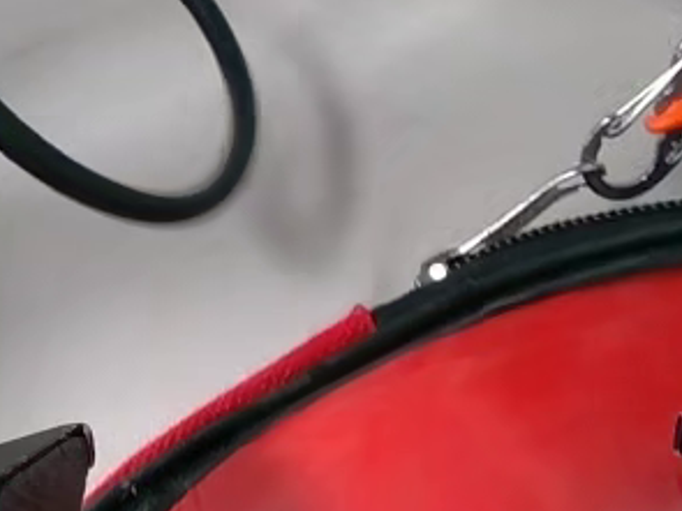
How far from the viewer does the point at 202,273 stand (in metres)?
0.178

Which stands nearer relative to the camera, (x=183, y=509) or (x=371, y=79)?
(x=183, y=509)

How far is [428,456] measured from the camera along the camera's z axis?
0.376 feet

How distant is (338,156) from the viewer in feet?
0.643

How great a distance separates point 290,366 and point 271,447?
0.019 meters

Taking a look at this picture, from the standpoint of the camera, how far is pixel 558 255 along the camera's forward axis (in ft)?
0.443

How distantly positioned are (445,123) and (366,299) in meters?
0.049

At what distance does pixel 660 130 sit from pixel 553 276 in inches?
1.69

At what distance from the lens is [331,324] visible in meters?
0.162

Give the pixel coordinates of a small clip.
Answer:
(678,107)

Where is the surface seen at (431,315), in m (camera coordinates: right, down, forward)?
(0.013, 0.009, 0.133)

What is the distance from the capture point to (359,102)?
20.8 cm

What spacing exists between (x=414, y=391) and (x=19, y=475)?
0.061 meters

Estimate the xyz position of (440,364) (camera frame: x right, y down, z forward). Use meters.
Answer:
(0.014, 0.015, 0.128)

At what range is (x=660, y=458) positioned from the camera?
0.110m

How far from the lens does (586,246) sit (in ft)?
0.443
